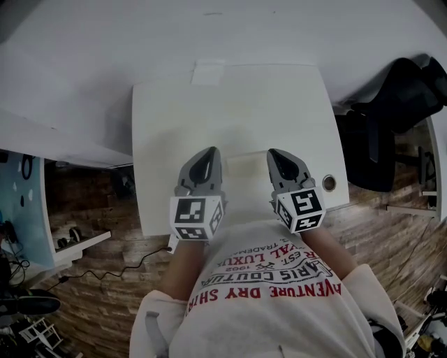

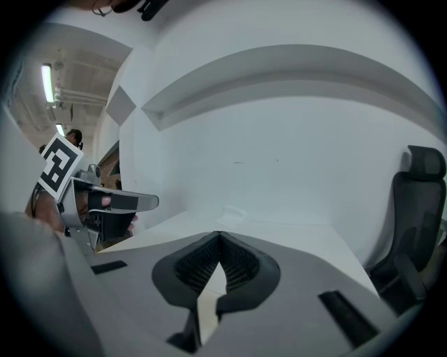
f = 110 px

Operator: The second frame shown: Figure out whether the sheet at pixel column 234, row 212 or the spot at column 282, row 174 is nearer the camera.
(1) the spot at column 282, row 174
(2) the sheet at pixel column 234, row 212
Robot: (1) the spot at column 282, row 174
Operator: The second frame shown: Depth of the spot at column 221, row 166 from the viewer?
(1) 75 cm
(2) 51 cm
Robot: (2) 51 cm
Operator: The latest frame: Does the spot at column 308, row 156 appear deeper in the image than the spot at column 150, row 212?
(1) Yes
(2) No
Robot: (2) No
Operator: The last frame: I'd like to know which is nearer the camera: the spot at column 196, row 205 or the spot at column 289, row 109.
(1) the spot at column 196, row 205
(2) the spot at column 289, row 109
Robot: (2) the spot at column 289, row 109
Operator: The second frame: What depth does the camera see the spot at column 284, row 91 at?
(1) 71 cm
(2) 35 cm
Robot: (2) 35 cm
